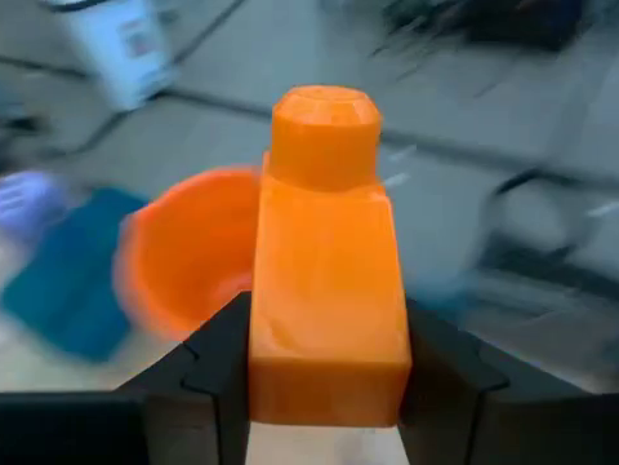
Is it the orange brick at (324, 258) or the spot at (34, 88) that's closer to the camera?
The orange brick at (324, 258) is nearer.

Is the spot at (386, 299) or is the spot at (222, 122) the farther one from the camera?
The spot at (222, 122) is the farther one.

Does the spot at (383, 58) fall at a range of less than 1 m from the camera? (yes/no)
no

Check whether the spot at (96, 134) lies at a greater depth than the spot at (344, 261). (yes/no)
yes

Is the spot at (80, 145) at less than 4 m from the camera? (yes/no)
yes

